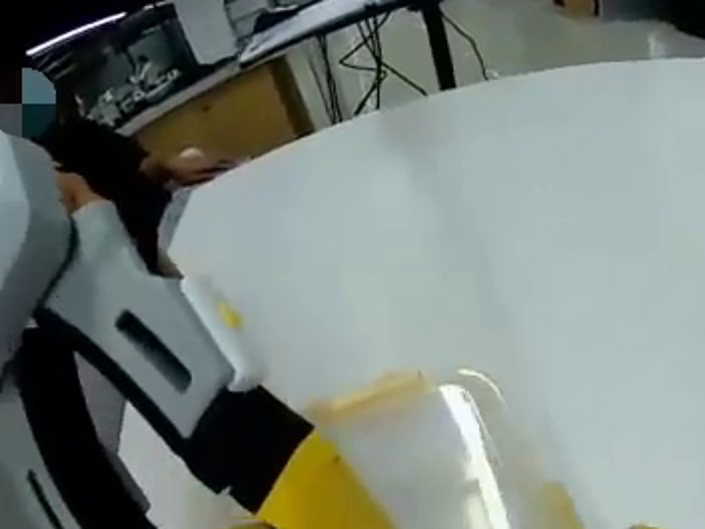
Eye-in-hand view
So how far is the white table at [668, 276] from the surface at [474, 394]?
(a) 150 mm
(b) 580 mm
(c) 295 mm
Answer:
(a) 150 mm
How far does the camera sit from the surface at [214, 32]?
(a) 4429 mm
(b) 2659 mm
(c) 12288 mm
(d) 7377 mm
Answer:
(a) 4429 mm
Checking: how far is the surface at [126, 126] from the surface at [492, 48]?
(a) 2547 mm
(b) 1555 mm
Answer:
(a) 2547 mm
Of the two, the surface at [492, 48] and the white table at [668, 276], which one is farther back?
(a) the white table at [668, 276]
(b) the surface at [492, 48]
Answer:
(b) the surface at [492, 48]
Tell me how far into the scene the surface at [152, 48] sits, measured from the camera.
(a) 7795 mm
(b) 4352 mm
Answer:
(b) 4352 mm
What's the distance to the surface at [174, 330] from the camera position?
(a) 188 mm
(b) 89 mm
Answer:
(b) 89 mm
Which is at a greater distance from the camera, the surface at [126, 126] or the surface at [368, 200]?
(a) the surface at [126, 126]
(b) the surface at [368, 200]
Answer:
(a) the surface at [126, 126]
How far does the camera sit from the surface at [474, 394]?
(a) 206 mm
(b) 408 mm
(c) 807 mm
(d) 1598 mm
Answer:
(a) 206 mm
